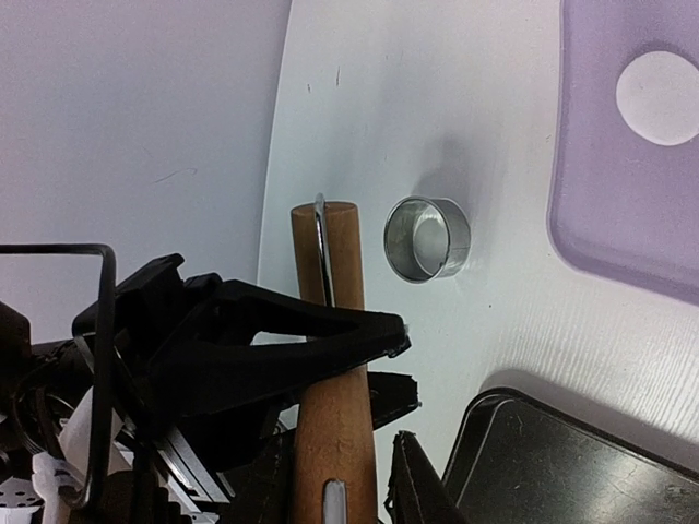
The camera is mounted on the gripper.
The nearer to the camera, of the rolling pin at (x=344, y=268) and the spot at pixel (x=648, y=237), is the rolling pin at (x=344, y=268).
Seen from the camera, the spot at pixel (x=60, y=278) lies at a depth of 0.419 meters.
The spot at pixel (x=273, y=499) and the spot at pixel (x=648, y=237) are 0.248 meters apart.
